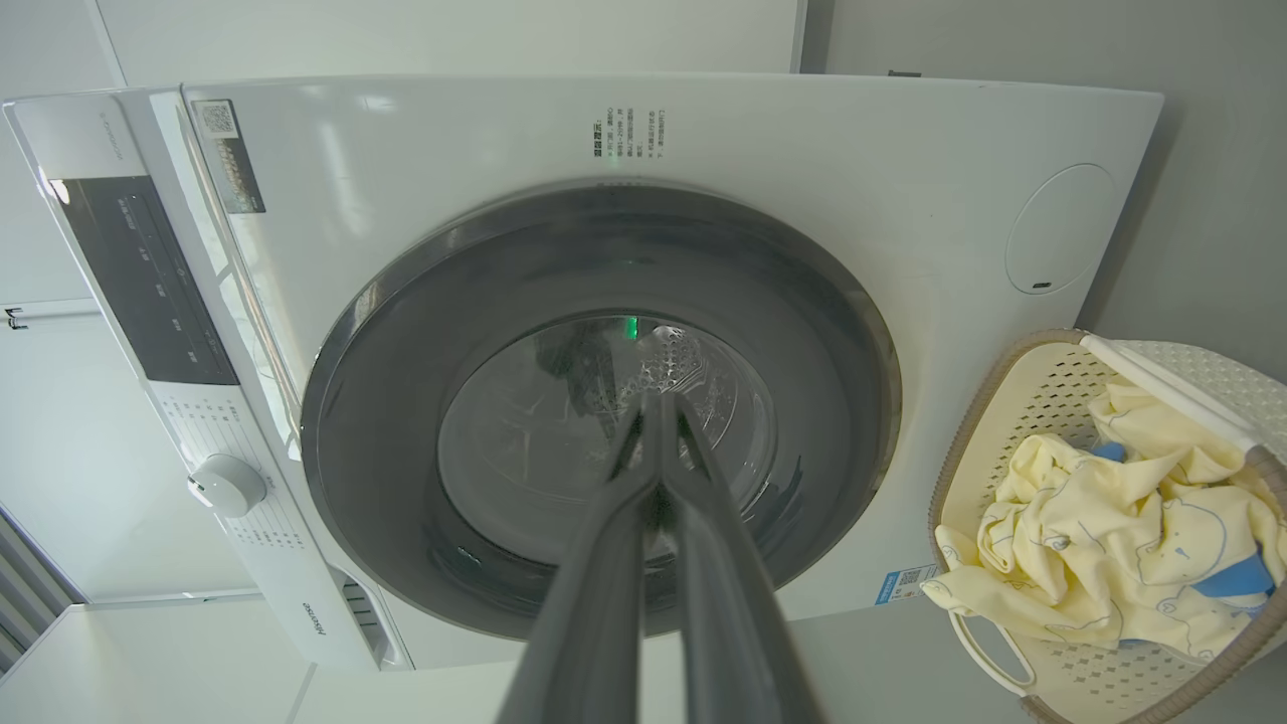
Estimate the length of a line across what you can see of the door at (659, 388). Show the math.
Actual size ≈ 38.0 cm
Edges: (304, 459), (892, 343)
Size in the image = √((892 - 304)² + (459 - 343)²) = 599 px
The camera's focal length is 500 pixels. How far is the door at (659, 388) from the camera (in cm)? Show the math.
Depth = focal length · actual size / size in the image = 500 · 38.0 / 599 = 31.7 cm
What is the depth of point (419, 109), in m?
0.257
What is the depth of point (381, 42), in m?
0.701
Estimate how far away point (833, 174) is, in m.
0.307
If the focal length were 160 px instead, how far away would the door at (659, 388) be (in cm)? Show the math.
Depth = focal length · actual size / size in the image = 160 · 38.0 / 599 = 10.2 cm
